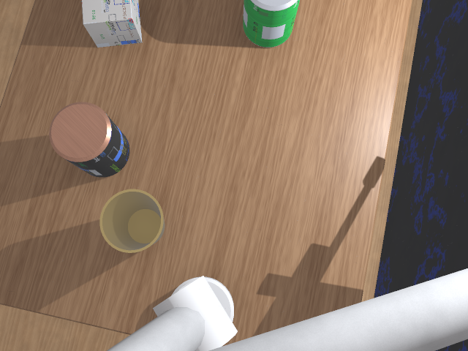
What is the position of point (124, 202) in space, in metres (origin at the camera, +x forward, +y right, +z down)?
(0.590, -0.138, 0.034)

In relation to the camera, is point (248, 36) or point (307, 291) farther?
point (248, 36)

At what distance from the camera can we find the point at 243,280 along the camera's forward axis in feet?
2.067

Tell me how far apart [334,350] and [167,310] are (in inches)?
8.18

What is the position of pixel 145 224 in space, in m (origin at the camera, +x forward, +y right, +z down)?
(0.639, -0.121, 0.067)

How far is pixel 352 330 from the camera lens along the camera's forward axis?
0.332 meters

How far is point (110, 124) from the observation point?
0.559 meters

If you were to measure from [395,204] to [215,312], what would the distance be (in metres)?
0.925

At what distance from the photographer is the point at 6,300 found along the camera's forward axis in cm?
62.5

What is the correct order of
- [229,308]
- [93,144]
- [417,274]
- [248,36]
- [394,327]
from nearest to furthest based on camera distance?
[394,327]
[93,144]
[229,308]
[248,36]
[417,274]

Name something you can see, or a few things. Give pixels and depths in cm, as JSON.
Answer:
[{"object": "cup", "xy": [131, 221], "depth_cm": 64.0}]

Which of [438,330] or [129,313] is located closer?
[438,330]

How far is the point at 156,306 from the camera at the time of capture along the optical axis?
0.488 m

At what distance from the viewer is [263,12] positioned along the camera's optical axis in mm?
596

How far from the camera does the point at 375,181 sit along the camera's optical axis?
655mm

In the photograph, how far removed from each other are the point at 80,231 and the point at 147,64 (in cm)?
25.6

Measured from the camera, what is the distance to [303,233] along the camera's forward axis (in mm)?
641

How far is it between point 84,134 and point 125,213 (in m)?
0.122
